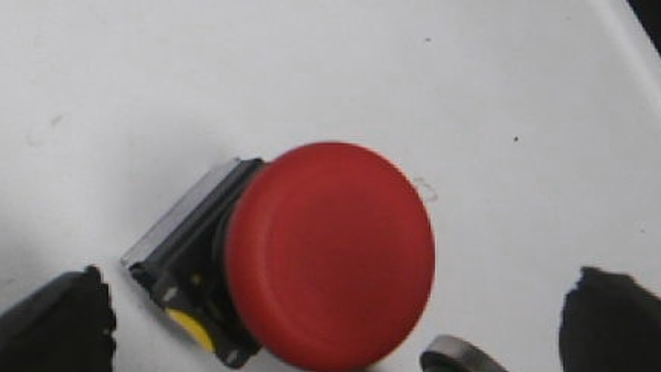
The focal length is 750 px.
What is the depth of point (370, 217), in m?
0.129
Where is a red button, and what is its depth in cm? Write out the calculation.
Position in the image: (328, 243)
Edge pixels: (329, 144), (329, 371)
Size in the image = 371 - 144 = 227 px
Actual size: about 3.8 cm
Distance = focal length * actual size / size in the image = 750 * 3.8 / 227 = 12.6 cm
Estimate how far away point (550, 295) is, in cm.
24.2
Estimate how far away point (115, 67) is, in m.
0.187
